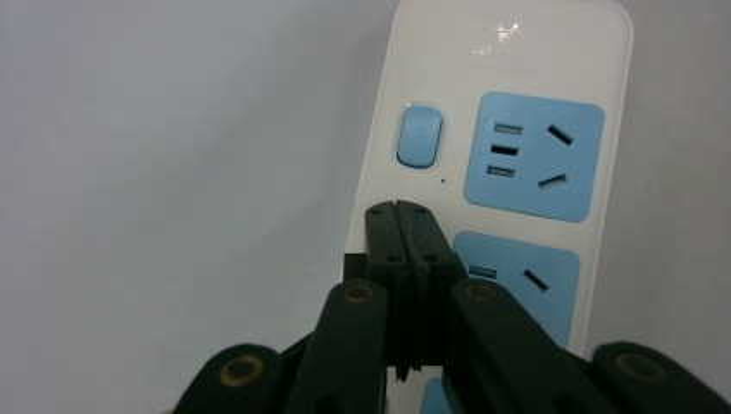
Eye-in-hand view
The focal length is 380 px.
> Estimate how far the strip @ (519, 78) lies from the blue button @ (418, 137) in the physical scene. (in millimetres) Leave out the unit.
35
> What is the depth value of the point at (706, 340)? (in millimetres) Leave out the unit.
122
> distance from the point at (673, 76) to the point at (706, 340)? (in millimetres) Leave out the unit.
91
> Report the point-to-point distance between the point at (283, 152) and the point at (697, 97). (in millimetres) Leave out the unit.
153
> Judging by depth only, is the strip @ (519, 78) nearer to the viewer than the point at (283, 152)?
yes
